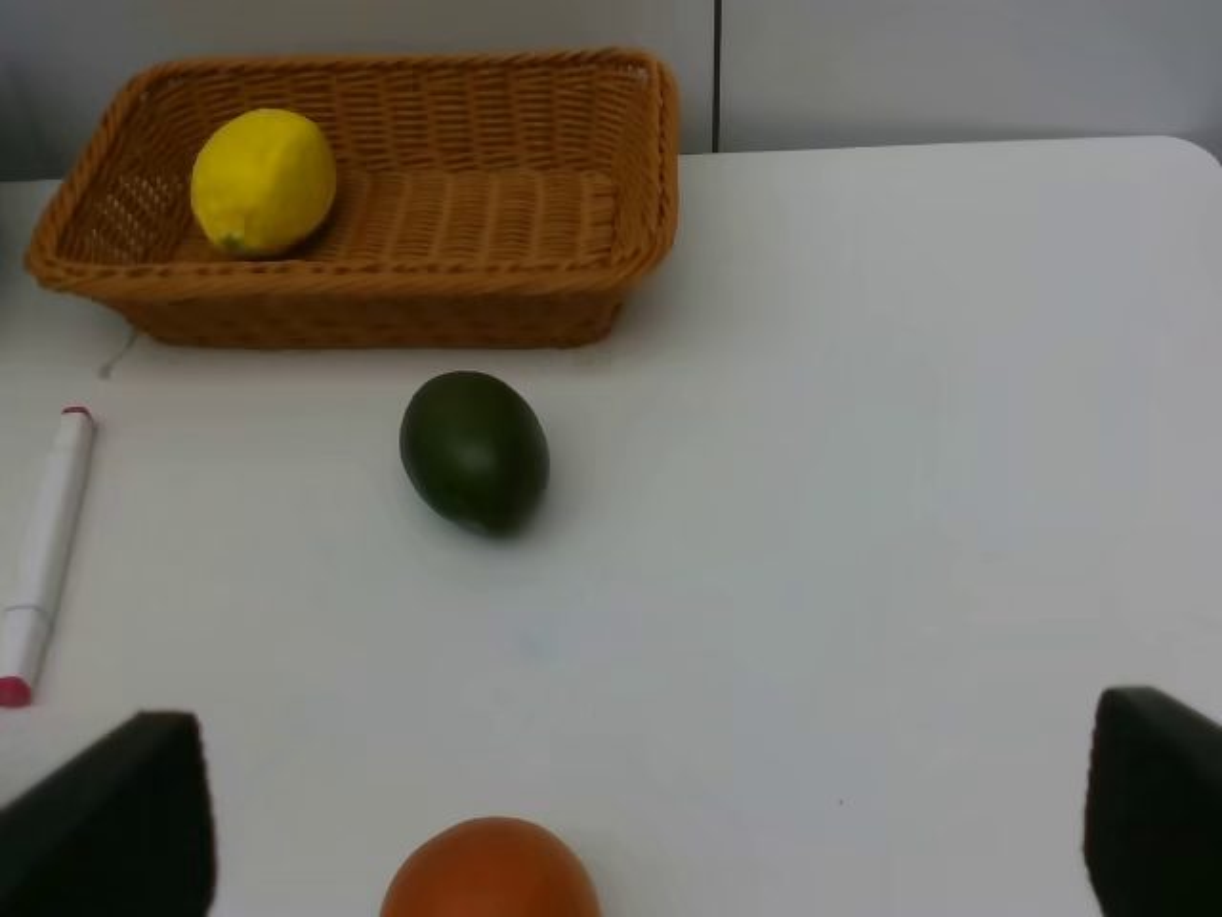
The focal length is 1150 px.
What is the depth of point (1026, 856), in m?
0.391
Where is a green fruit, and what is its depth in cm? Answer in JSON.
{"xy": [474, 449], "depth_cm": 45.8}
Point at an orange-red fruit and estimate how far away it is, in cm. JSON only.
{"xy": [493, 872], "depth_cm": 33.6}
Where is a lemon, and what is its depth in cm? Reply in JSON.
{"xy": [264, 178], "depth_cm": 59.6}
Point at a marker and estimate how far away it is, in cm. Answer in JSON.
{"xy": [44, 543], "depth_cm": 49.2}
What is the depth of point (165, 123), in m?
0.682
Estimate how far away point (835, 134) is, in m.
0.745
